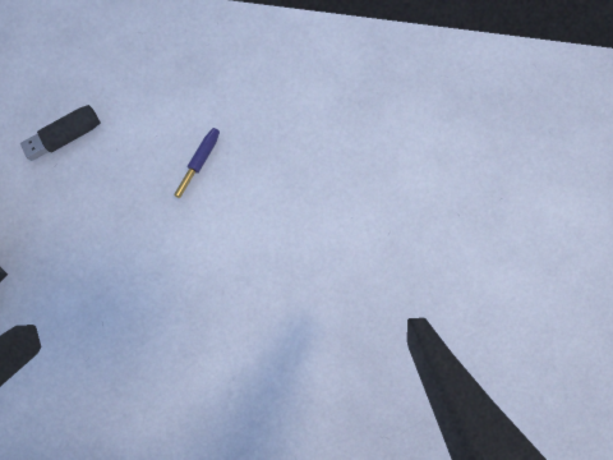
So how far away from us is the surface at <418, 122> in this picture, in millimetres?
Maybe 226 mm.

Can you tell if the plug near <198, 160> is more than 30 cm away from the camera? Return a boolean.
False

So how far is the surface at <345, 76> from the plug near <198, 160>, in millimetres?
Around 101 mm.

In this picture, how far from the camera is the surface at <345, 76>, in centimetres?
The depth is 24.0 cm.

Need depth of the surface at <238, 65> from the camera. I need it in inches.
I'd estimate 9.8 in.

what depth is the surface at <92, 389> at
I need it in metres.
0.193 m or so.

